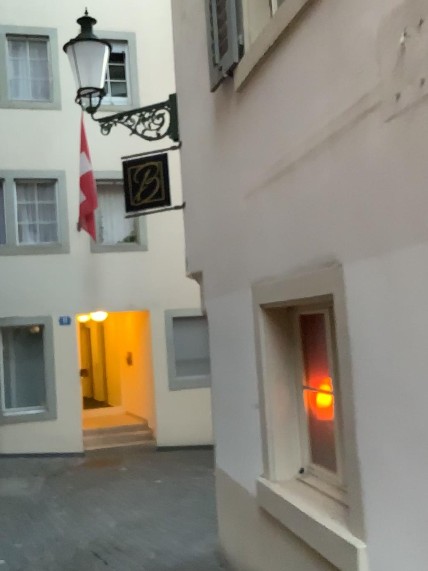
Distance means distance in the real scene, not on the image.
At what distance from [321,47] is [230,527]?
10.9 feet

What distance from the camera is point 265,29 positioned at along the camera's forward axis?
3793 mm

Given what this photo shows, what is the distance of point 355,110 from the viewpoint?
273cm

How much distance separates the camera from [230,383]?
468 cm

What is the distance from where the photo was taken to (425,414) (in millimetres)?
2347

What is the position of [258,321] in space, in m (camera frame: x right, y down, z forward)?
(0.28, 0.22, 4.30)

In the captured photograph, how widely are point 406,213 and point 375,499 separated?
45.2 inches

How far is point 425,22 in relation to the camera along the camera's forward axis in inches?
87.4

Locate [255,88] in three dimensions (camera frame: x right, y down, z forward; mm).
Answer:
(246, -1170, 4033)

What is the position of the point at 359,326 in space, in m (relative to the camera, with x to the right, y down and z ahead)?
(0.60, 0.17, 2.82)

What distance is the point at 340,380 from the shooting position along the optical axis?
9.94 ft

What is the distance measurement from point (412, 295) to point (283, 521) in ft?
5.90

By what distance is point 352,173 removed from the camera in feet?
9.20

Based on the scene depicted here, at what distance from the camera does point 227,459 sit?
188 inches

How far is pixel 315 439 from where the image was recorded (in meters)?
3.87
